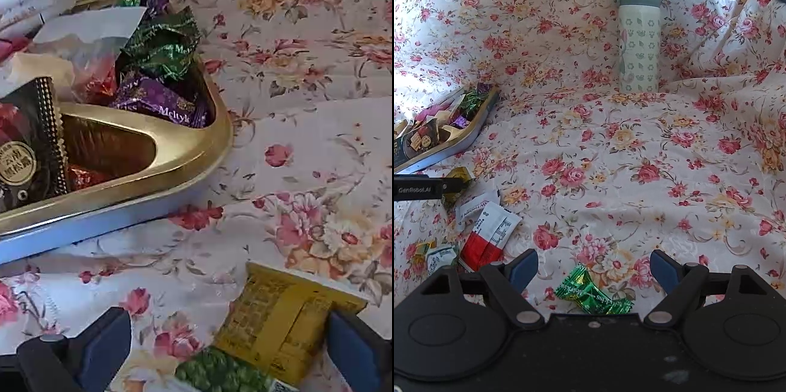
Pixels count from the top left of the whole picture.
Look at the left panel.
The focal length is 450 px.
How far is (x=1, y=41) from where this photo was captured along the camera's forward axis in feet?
0.805

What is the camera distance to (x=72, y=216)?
184 mm

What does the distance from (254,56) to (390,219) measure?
150 mm

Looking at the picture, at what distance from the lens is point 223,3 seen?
320 mm

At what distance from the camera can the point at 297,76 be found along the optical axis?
10.73 inches

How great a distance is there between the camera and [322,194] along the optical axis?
0.210m

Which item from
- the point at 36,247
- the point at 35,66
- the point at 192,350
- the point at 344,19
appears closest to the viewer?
the point at 192,350

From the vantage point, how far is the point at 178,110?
213mm

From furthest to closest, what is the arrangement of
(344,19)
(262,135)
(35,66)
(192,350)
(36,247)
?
(344,19), (262,135), (35,66), (36,247), (192,350)

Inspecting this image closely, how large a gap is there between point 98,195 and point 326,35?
223 mm

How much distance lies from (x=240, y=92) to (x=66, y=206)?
0.437 ft

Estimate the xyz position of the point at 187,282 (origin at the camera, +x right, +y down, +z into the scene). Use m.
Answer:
(-0.004, 0.036, 0.188)

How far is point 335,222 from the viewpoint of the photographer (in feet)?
0.658

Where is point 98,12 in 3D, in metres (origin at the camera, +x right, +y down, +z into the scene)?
(-0.057, -0.105, 0.238)

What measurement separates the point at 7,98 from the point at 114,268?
8.9 cm

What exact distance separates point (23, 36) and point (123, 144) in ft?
0.404

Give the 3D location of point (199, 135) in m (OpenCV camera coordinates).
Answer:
(0.002, -0.026, 0.195)

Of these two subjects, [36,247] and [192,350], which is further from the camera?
[36,247]

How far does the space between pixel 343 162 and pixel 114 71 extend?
12.5 centimetres

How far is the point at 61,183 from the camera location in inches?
7.71

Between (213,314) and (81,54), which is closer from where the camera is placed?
(213,314)

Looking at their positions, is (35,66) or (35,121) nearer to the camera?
(35,121)

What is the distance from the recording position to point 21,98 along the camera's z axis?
0.607 feet
